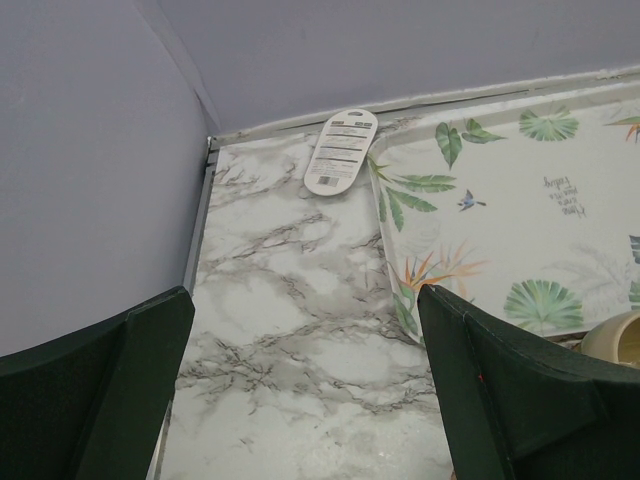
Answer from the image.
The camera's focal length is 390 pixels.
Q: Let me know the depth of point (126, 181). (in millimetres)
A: about 426 mm
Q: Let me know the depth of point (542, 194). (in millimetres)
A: about 451 mm
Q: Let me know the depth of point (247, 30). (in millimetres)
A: about 518 mm
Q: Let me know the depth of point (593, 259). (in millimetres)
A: about 398 mm
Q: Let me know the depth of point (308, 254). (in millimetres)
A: about 478 mm
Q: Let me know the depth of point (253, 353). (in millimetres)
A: about 423 mm
